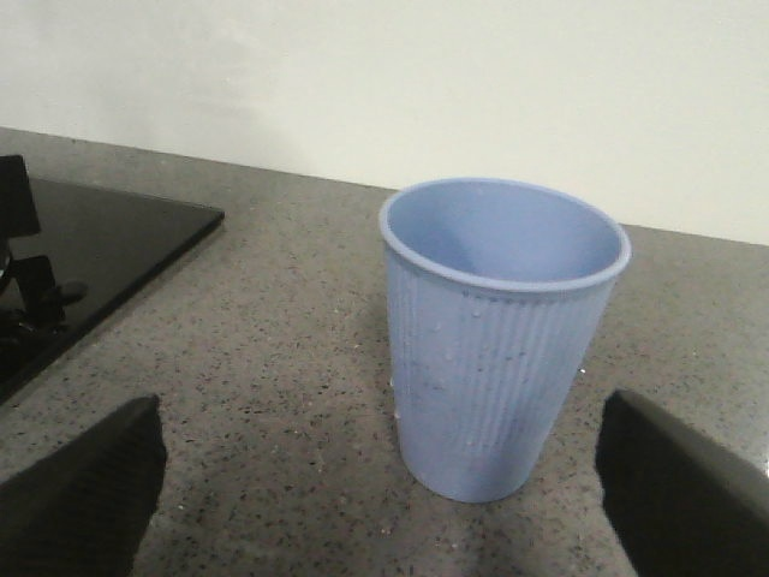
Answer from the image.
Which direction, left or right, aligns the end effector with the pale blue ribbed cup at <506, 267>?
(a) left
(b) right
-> (b)
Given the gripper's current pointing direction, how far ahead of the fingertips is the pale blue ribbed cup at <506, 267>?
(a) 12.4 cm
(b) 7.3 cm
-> (a)
